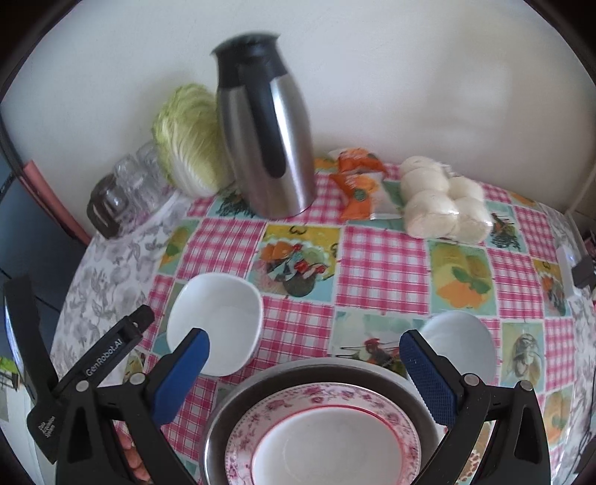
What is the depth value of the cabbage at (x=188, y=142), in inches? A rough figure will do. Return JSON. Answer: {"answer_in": 11}
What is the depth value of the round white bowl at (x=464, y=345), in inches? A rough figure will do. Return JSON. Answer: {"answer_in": 8}
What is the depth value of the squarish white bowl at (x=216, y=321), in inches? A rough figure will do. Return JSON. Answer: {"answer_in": 11}
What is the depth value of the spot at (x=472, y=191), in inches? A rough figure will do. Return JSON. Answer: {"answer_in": 10}
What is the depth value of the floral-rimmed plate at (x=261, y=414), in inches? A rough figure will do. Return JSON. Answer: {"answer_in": 7}
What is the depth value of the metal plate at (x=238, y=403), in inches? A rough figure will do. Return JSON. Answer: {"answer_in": 7}
